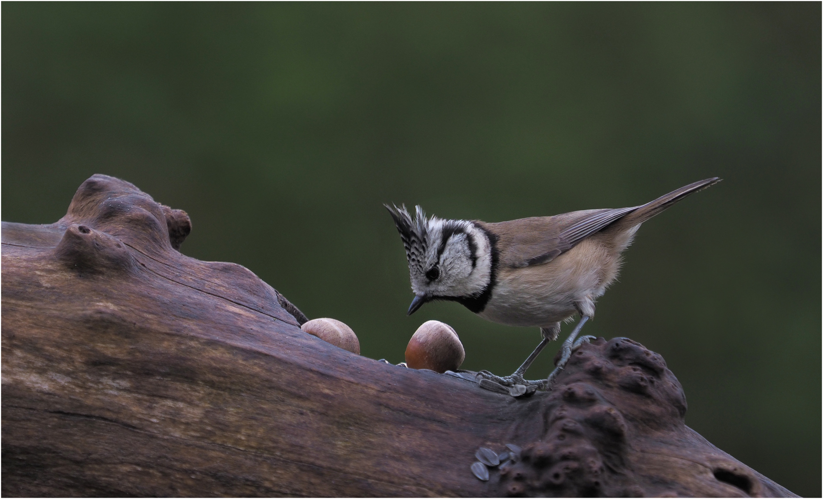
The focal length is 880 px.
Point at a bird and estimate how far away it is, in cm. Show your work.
Location: (524, 266)
Opposite edges: (411, 281), (719, 179)
Size in the image = √((719 - 411)² + (281 - 179)²) = 324 px
Real size ≈ 10.6 cm
Depth = focal length · real size / size in the image = 880 · 10.6 / 324 = 28.8 cm
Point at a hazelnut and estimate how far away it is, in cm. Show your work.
Location: (434, 347)
Opposite edges: (406, 347), (465, 351)
Size in the image = √((465 - 406)² + (351 - 347)²) = 59 px
Real size ≈ 1.9 cm
Depth = focal length · real size / size in the image = 880 · 1.9 / 59 = 28.3 cm
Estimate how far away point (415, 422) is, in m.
0.229
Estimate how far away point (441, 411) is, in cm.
23.4
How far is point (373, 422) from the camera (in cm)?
22.6
